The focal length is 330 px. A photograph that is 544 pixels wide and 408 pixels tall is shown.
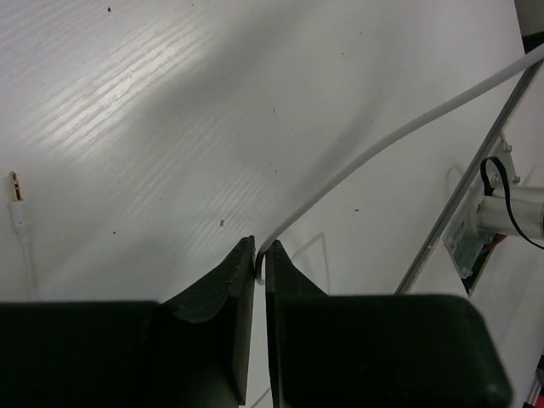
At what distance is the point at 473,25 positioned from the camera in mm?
411

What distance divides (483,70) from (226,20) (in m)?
0.379

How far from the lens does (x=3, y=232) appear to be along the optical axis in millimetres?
165

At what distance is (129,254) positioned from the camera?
0.659ft

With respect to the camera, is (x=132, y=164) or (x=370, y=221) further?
(x=370, y=221)

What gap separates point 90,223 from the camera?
0.614 ft

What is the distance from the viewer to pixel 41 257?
175 millimetres

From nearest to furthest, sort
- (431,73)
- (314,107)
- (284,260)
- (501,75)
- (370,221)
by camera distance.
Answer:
(284,260), (314,107), (370,221), (431,73), (501,75)

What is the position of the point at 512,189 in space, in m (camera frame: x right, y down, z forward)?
(0.304, -0.019, 0.421)

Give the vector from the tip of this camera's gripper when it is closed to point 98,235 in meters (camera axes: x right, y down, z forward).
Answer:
(-0.095, 0.000, 0.041)

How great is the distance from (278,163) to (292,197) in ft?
0.101

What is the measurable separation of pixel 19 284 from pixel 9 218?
35 mm

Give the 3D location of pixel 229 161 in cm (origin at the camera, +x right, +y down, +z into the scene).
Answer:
(-3.2, -3.0, 23.4)

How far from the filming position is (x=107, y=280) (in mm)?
195

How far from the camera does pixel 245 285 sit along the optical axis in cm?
9.1

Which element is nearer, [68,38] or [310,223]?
[68,38]

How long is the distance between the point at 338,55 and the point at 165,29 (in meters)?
0.149

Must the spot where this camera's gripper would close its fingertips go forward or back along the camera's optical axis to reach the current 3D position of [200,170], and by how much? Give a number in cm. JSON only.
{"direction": "forward", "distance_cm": 7.3}

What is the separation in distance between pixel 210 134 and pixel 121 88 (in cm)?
6.0

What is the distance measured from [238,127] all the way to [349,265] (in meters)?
0.171

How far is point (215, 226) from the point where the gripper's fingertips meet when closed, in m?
0.090

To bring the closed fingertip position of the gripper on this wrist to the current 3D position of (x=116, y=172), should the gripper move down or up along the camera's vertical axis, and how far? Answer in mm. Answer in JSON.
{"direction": "up", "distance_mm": 37}

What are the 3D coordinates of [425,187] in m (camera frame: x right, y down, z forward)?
(0.174, -0.020, 0.383)

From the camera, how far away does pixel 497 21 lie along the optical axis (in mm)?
446

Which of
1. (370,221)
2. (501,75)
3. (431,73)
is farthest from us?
(501,75)

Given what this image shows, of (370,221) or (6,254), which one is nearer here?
(6,254)

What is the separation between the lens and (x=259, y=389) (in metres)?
0.073
